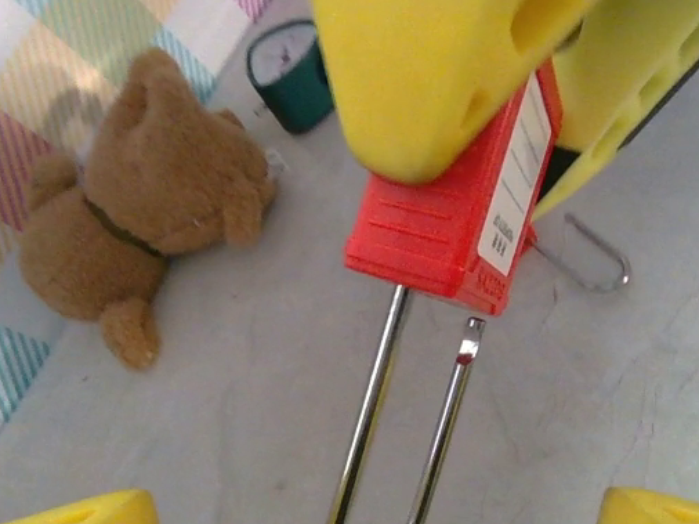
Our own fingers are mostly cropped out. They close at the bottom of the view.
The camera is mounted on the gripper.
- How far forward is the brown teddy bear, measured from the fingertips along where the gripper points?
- approx. 0.333 m
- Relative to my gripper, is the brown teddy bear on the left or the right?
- left
